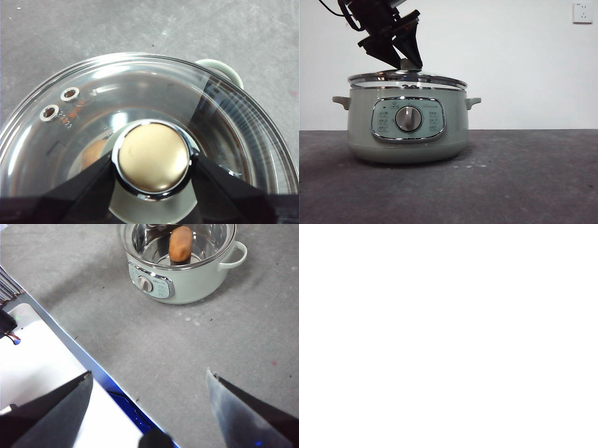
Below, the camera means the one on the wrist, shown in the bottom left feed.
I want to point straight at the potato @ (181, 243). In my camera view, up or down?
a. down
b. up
b
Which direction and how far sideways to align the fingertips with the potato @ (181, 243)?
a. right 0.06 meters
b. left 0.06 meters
a
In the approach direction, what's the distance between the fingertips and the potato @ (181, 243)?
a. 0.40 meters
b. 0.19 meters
a
